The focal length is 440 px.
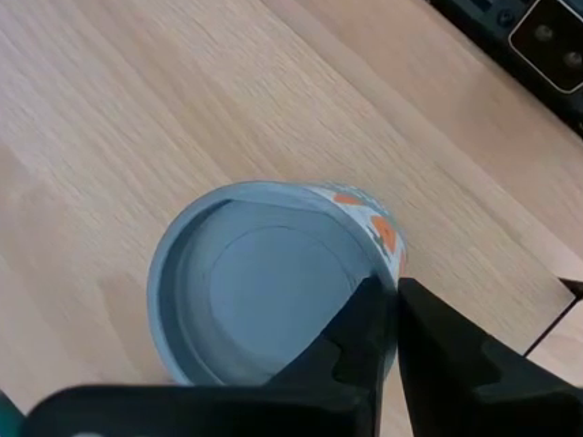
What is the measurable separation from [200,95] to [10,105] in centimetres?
8.6

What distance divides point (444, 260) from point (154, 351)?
0.128m

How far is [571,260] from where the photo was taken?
214mm

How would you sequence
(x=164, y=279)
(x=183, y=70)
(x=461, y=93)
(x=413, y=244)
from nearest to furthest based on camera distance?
1. (x=164, y=279)
2. (x=413, y=244)
3. (x=183, y=70)
4. (x=461, y=93)

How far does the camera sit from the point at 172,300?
0.415 feet

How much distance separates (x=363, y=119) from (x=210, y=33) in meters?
0.079

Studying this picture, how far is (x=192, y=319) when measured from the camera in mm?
128

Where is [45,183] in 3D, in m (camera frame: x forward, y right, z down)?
(0.207, -0.107, -0.016)

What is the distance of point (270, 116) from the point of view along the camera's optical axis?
0.195m

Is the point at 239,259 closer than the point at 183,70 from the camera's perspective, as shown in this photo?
Yes

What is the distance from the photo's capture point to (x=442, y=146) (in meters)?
0.230

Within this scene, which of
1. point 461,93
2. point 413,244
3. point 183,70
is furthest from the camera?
point 461,93

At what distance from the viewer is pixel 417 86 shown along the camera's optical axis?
23.5cm

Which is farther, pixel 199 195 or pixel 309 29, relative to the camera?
pixel 309 29

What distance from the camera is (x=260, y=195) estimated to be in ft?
0.374

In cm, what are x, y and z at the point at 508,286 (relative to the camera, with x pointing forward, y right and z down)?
(17.4, 9.0, 2.8)

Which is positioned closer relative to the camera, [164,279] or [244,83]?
[164,279]

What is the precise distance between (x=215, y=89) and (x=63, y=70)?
0.070m

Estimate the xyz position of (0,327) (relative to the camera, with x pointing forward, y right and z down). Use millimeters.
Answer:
(204, -123, 47)

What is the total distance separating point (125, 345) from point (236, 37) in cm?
14.2

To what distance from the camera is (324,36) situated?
0.243 metres

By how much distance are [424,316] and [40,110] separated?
199 mm

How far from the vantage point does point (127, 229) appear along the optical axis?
0.655ft
